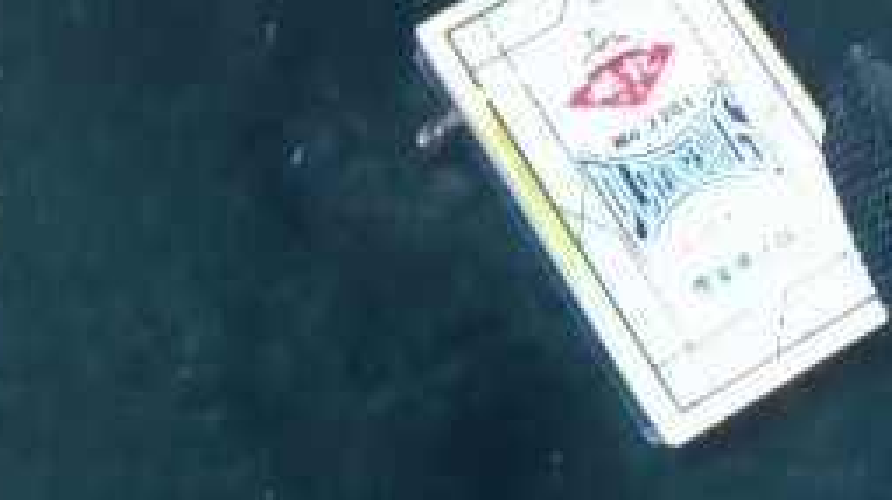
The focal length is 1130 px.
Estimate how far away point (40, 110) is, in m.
0.25
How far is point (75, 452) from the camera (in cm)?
23.5
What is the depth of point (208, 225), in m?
0.24
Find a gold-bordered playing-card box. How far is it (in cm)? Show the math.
Position in the image: (606, 68)
Edge pixels: (539, 242), (800, 85)
Span in pixels = √((800 − 539)² + (242 − 85)²) = 305 px
Actual span ≈ 6.2 cm
Depth = focal length × actual span / span in pixels = 1130 × 6.2 / 305 = 23.0 cm
